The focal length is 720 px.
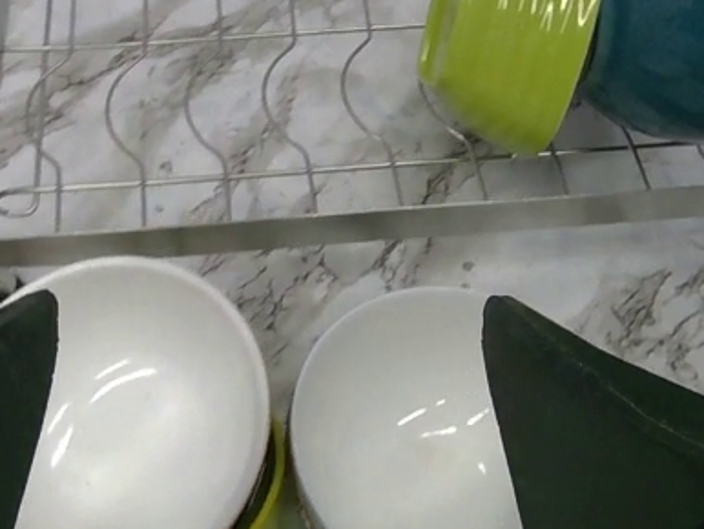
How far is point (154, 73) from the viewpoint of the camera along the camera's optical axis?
1.316 feet

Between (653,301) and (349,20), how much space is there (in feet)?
0.758

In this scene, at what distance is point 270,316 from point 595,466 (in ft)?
0.856

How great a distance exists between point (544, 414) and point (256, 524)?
0.143 m

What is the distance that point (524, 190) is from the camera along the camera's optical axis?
15.19 inches

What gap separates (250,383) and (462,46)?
0.518 ft

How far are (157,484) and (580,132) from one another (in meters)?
0.287

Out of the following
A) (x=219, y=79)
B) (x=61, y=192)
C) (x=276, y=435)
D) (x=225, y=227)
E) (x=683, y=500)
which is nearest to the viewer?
(x=683, y=500)

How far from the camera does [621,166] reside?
0.395m

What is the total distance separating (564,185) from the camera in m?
0.387

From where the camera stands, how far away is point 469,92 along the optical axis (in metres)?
0.296

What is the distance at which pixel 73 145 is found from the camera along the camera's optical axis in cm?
38.0

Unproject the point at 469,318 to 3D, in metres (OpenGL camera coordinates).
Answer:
(0.046, -0.021, -0.287)

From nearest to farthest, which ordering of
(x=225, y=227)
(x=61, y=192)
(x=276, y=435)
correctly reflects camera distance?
(x=276, y=435), (x=225, y=227), (x=61, y=192)

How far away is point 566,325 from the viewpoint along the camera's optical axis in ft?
1.175

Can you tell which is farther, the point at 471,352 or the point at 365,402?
the point at 471,352

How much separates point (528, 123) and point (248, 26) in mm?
201

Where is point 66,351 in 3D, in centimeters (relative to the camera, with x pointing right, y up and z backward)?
(-10.8, -3.3, -26.4)

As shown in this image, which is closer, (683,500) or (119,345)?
(683,500)

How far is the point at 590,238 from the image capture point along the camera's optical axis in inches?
14.86

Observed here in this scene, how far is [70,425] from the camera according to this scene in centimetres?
27.0

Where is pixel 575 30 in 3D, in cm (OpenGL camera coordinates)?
(8.5, 8.9, -27.3)
